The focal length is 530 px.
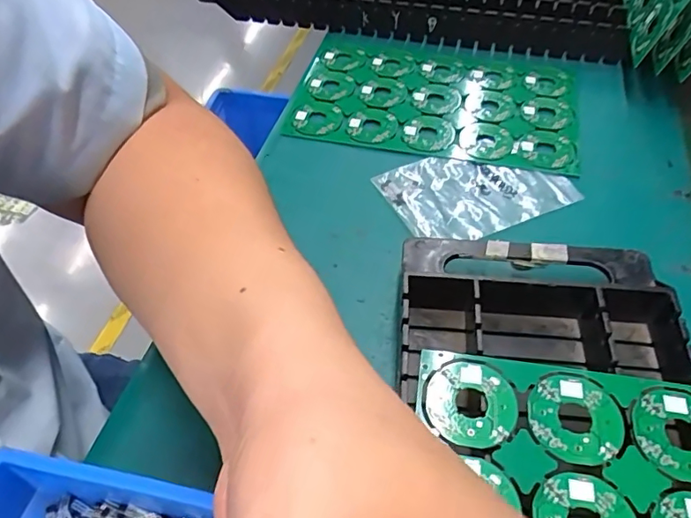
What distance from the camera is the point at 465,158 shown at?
38.9 centimetres

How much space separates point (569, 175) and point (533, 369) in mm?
181

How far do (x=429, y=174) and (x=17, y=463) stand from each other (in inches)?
11.31

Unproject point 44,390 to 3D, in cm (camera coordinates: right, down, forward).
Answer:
(-18.4, 8.0, 32.6)

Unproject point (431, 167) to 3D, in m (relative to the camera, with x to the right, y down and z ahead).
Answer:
(0.061, -0.065, 0.380)

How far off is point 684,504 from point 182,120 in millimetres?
299

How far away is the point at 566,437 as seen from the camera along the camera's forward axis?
0.223 m

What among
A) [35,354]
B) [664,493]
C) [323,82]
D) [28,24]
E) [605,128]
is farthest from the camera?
[323,82]

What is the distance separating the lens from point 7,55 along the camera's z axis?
0.738 ft

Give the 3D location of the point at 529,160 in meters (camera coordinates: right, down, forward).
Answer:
(0.131, -0.070, 0.380)

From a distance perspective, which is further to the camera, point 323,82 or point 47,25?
point 323,82

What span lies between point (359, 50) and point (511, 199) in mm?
212

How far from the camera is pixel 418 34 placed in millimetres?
496

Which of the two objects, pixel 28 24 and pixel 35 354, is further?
pixel 35 354

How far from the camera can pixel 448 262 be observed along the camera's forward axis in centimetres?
30.8

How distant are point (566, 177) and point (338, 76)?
20.4 centimetres

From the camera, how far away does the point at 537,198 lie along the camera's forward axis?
0.358 metres

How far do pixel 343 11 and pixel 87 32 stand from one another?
29.0 cm

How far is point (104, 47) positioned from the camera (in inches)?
10.53

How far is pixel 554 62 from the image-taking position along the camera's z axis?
18.02 inches

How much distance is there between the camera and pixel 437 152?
1.278 feet

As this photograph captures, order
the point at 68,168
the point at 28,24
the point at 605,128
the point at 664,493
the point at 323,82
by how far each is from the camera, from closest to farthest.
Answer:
the point at 664,493
the point at 28,24
the point at 68,168
the point at 605,128
the point at 323,82

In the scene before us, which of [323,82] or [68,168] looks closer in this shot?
[68,168]
